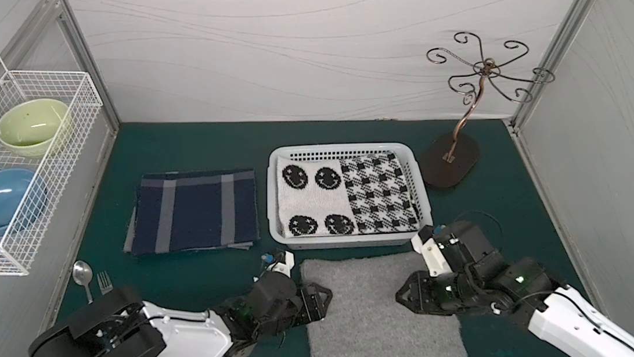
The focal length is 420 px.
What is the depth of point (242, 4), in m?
0.976
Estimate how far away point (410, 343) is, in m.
0.809
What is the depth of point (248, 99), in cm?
117.6
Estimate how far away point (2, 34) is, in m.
0.804
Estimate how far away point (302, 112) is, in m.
1.240
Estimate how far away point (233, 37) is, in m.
1.055
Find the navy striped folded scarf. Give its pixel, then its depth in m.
(172, 211), 1.013 m
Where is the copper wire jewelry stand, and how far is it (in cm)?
(449, 160), 112.4 cm
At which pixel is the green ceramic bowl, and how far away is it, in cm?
(29, 128), 74.6 cm
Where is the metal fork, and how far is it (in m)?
(104, 283), 0.919 m
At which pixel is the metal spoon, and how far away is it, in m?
(82, 271), 0.919 m
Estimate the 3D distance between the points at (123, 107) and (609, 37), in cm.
121.6
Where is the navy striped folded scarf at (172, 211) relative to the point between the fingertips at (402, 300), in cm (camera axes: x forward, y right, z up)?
23.3, -49.3, 13.5
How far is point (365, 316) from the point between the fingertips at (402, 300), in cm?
9.9
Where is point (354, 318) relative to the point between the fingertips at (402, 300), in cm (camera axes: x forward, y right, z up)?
5.7, -8.1, -5.4
